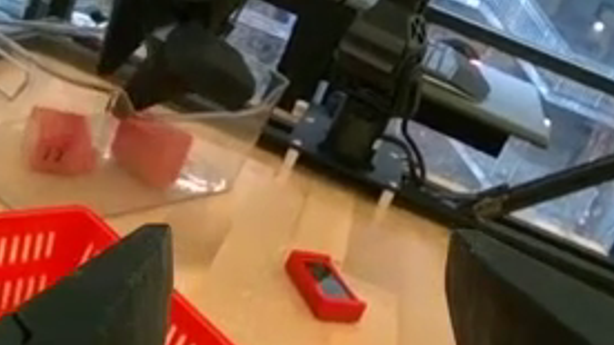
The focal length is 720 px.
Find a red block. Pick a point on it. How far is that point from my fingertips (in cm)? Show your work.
Where the fingertips would meet: pixel (307, 258), depth ≈ 11.0 cm
Red block: pixel (58, 145), depth ≈ 48.3 cm
Ahead = object depth − fingertip depth = 48.3 − 11.0 = 37.3 cm
Right of the fingertips ≈ -13.2 cm
Down from the fingertips ≈ -1.0 cm
Straight-line distance = √(ahead² + right² + down²) = √(37.3² + (-13.2)² + (-1.0)²) = 39.6 cm
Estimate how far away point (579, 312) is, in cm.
7.6
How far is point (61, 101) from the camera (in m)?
0.458
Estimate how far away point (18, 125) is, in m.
0.474
